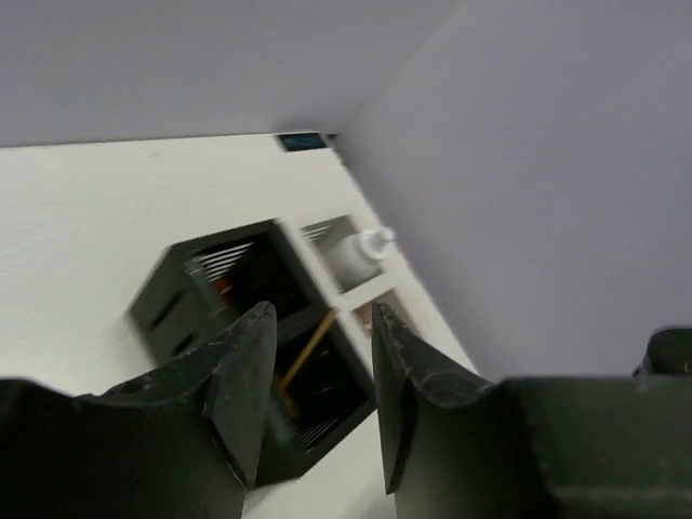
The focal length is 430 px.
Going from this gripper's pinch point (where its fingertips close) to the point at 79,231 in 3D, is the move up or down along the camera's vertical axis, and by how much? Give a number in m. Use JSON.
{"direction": "up", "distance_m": 0.047}

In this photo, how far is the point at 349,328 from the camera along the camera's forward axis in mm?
377

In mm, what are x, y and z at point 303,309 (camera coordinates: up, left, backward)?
(-38, 29, -354)

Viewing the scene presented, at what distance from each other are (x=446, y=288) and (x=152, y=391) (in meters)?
0.702

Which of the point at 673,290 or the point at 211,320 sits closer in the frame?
the point at 211,320

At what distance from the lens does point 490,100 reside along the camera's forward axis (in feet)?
2.017

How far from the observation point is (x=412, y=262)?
2.503 feet

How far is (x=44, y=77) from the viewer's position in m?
0.359

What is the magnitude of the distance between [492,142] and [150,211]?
0.482m

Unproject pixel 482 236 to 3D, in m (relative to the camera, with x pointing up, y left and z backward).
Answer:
(0.044, -0.230, -0.674)

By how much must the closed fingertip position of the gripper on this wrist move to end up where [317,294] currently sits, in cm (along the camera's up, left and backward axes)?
(-1.0, 1.3, -22.1)

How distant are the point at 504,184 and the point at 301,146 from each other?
321 mm

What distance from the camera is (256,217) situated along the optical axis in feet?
1.812

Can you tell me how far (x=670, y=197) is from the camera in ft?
1.704

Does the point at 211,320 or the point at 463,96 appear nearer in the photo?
the point at 211,320

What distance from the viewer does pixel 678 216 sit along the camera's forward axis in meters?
0.520

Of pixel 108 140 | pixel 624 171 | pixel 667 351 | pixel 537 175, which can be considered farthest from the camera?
pixel 537 175

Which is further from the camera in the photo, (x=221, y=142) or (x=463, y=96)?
(x=463, y=96)

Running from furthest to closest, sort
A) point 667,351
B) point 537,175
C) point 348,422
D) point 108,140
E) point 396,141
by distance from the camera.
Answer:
1. point 396,141
2. point 537,175
3. point 108,140
4. point 348,422
5. point 667,351

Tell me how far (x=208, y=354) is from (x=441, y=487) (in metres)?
0.058

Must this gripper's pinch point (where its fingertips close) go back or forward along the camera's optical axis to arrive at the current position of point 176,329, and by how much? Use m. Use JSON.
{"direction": "forward", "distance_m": 0.188}

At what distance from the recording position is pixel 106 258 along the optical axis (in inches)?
16.05

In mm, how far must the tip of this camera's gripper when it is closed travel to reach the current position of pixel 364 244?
246

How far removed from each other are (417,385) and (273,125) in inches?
24.59

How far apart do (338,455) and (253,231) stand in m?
0.264

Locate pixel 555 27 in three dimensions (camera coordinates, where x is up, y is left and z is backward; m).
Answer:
(0.306, -0.281, -0.544)

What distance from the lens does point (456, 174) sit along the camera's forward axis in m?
0.674
